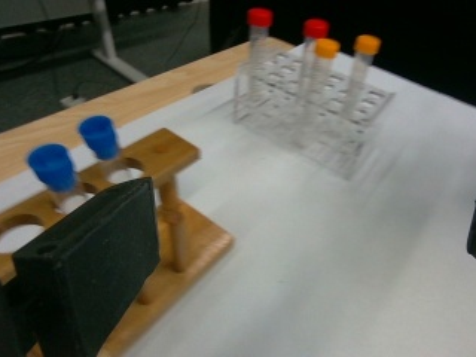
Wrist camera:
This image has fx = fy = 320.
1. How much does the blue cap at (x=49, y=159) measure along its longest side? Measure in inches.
~0.9 inches.
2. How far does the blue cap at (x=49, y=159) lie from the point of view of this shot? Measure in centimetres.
~14.2 centimetres.
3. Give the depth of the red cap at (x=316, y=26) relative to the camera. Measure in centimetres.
~30.3 centimetres.
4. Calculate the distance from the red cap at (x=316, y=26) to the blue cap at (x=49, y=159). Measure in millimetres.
~250 millimetres.
